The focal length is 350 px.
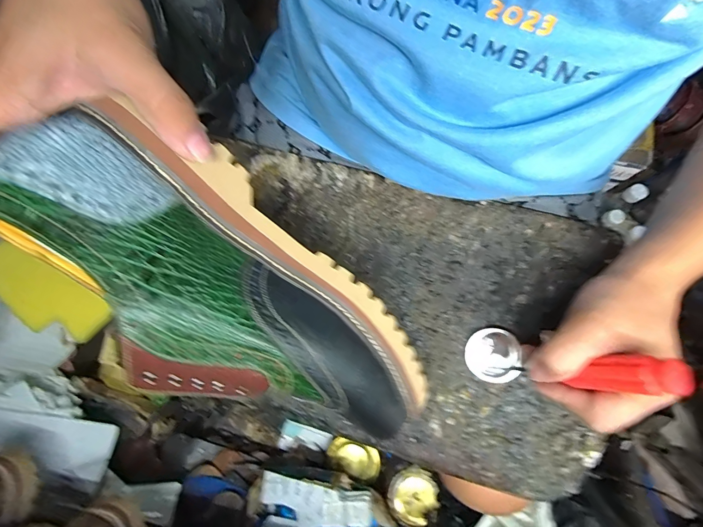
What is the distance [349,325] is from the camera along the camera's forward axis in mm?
233

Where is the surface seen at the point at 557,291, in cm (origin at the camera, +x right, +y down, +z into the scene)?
(18.7, 2.5, 32.2)

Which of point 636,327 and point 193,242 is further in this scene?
point 636,327

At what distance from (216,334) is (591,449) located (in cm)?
32.7

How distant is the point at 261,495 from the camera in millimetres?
618

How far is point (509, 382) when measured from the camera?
320mm

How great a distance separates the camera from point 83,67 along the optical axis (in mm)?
167

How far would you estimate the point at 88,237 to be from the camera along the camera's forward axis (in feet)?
0.556

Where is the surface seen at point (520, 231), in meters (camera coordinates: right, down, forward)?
(0.155, -0.029, 0.325)

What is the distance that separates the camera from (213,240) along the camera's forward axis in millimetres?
208

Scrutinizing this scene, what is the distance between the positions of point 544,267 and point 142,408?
716 millimetres

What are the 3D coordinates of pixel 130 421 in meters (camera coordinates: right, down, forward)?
(-0.408, 0.292, 0.654)

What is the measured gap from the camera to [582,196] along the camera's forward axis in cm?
34.0

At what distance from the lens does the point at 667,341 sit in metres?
0.224

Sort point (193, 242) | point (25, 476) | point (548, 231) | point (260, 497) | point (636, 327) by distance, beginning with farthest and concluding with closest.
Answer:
point (260, 497), point (25, 476), point (548, 231), point (636, 327), point (193, 242)

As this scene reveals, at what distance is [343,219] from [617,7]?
0.228 meters

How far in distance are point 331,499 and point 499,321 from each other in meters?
0.490

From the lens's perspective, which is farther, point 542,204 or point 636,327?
point 542,204

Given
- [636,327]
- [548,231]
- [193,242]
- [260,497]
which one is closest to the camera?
[193,242]

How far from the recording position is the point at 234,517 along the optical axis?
59.5 centimetres

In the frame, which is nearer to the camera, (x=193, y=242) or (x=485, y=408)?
(x=193, y=242)

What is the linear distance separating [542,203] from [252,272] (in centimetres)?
27.3

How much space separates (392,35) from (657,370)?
0.246m
